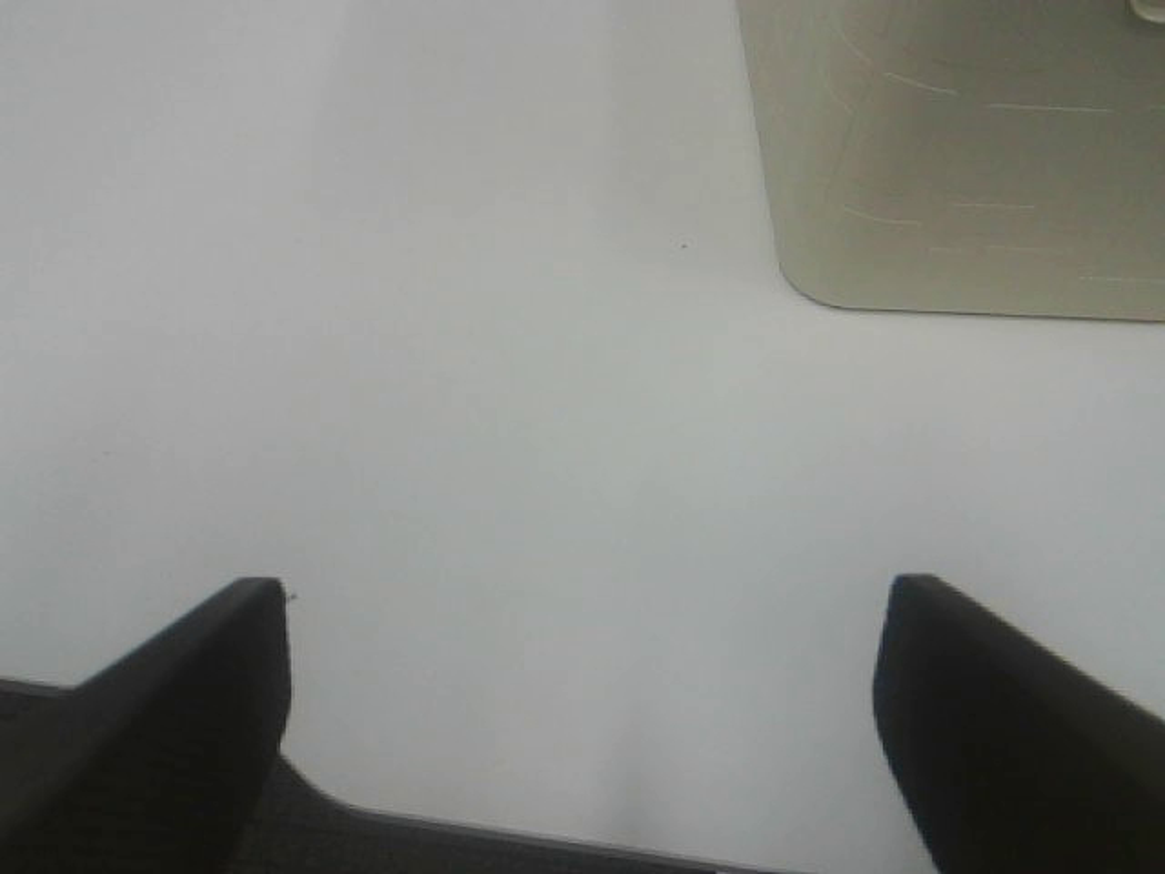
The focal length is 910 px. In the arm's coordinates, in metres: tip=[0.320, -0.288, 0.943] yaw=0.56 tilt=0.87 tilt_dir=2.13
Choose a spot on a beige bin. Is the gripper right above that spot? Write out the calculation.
Beige bin: at (965, 150)
Spot straight below the gripper: (561, 804)
Gap right in the image ≈ 0.133 m
Gap up in the image ≈ 0.195 m
Image right, in the arm's axes = (cos(yaw), sin(yaw)) = (cos(0.56), sin(0.56)) = (0.847, 0.531)
Image up, in the arm's axes = (-sin(yaw), cos(yaw)) = (-0.531, 0.847)
Move = gap right * image right + gap up * image up = 0.133 * (0.847, 0.531) + 0.195 * (-0.531, 0.847) = (0.009, 0.236) m
Target = tip + move = (0.320, -0.288) + (0.009, 0.236) = (0.329, -0.052) m
Length of the move = sqrt(0.009^2 + 0.236^2) = 0.236 m
Lined up (within 0.02 m)? 0.236 >= 0.02, so no
